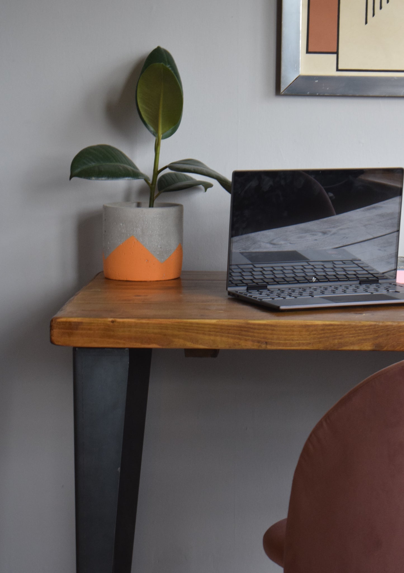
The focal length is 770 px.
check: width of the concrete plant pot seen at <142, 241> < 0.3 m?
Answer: Yes.
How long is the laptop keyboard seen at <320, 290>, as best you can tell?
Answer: 0.27 m.
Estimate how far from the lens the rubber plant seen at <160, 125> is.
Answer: 1.45 m.
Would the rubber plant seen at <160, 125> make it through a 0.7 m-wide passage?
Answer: Yes.
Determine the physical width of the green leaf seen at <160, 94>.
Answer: 0.08 m.
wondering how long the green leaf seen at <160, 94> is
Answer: 0.17 m.
